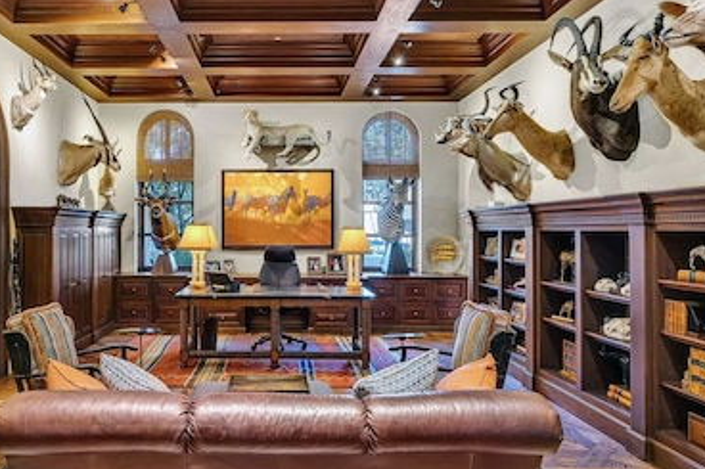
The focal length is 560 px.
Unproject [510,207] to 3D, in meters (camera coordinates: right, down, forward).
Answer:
(1.40, -0.25, 5.34)

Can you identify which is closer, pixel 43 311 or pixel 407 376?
pixel 407 376

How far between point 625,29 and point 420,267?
4378 millimetres

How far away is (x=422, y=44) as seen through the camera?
19.9 feet

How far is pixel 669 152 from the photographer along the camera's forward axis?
3.77 m

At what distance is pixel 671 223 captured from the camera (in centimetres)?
358

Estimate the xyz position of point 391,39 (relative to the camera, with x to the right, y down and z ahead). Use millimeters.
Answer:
(326, -1772, 5175)

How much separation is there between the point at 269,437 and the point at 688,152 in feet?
10.2

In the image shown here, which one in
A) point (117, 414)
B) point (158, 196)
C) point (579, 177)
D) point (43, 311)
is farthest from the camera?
point (158, 196)

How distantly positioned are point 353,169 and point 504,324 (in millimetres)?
4775

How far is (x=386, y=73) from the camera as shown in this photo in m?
6.45

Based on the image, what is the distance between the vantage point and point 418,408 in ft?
5.97

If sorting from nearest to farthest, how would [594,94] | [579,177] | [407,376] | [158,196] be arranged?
[407,376] < [594,94] < [579,177] < [158,196]

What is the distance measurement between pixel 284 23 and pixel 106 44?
7.45 feet

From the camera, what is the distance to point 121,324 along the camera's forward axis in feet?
23.5

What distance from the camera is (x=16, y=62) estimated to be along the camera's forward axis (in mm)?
5009

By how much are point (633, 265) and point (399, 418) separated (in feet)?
8.69

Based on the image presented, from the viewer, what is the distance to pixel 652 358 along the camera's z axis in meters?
3.77

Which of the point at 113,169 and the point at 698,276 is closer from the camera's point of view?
the point at 698,276

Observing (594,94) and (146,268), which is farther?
(146,268)

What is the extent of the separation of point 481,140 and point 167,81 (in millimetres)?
4067

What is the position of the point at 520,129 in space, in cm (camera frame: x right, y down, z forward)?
(141, -91, 506)

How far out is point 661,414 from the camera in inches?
149
